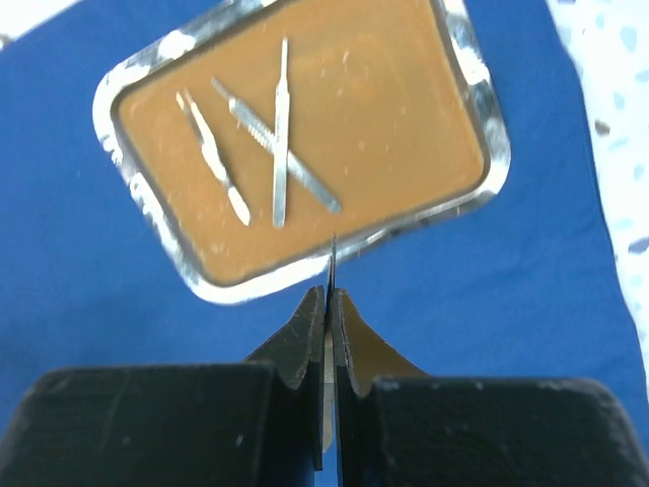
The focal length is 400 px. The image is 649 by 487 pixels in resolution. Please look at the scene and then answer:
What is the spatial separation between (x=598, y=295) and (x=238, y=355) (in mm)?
290

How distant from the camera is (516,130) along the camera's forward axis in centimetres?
26.2

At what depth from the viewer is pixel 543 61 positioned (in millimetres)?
248

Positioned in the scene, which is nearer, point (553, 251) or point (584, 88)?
point (584, 88)

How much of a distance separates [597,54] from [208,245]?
30.0cm

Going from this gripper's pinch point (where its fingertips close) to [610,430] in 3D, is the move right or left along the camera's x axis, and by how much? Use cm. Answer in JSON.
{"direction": "right", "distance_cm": 2.3}

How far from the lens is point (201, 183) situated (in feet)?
0.983

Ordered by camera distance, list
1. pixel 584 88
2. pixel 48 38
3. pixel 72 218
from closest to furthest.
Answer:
pixel 584 88 → pixel 48 38 → pixel 72 218

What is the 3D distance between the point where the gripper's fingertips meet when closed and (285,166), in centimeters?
16.1

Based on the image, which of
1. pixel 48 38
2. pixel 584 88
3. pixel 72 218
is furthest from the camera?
pixel 72 218

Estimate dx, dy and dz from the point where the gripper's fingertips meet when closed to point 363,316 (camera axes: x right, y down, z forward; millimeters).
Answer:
(26, 35, 172)

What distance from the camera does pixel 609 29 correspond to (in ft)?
0.810

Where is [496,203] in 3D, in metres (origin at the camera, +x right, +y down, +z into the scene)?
(0.116, -0.033, 0.281)

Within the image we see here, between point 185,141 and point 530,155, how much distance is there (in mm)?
243

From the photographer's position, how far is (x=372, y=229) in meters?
0.294

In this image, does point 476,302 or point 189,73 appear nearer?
point 189,73

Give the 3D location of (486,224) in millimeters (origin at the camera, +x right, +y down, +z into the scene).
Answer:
(111, -18, 287)

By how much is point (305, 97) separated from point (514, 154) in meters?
0.146

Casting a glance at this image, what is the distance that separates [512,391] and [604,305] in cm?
32.4

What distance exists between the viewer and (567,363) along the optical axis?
311 mm

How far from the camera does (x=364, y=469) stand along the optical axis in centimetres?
4.8

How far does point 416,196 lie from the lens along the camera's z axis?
285 mm

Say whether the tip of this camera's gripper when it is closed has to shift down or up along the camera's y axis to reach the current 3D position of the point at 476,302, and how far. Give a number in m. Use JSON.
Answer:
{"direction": "down", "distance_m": 0.023}

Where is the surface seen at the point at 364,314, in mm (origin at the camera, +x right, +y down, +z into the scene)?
(26, 51, 321)

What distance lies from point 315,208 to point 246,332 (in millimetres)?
125

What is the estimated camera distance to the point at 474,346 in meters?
0.317

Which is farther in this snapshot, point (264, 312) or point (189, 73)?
point (264, 312)
